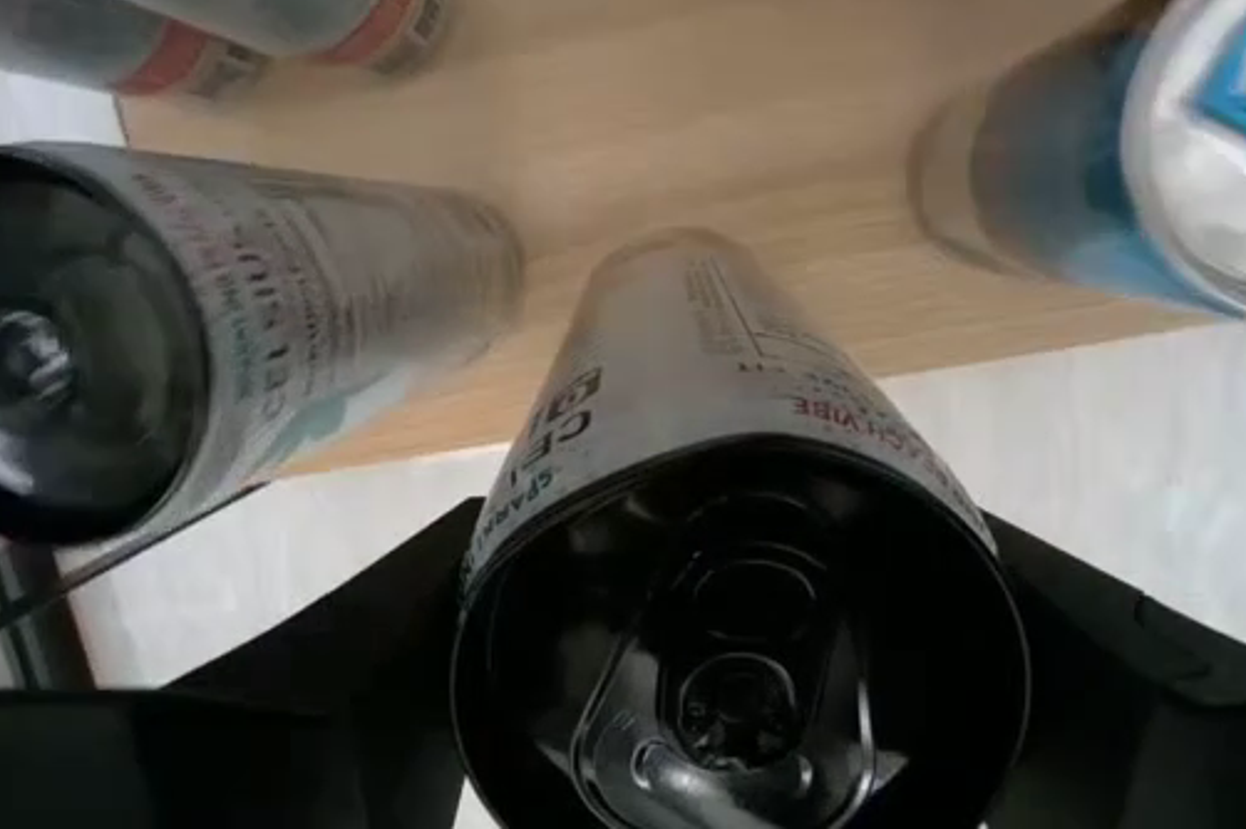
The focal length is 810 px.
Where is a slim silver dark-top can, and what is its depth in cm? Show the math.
Position in the image: (733, 554)
Edges: (475, 531), (989, 531)
Size in the image = 989 - 475 = 514 px
Actual size: about 4.7 cm
Distance = focal length * actual size / size in the image = 810 * 4.7 / 514 = 7.4 cm
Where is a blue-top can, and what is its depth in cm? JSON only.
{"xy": [1205, 120], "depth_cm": 10.5}
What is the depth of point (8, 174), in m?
0.10
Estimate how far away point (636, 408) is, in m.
0.08
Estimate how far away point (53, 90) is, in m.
0.31
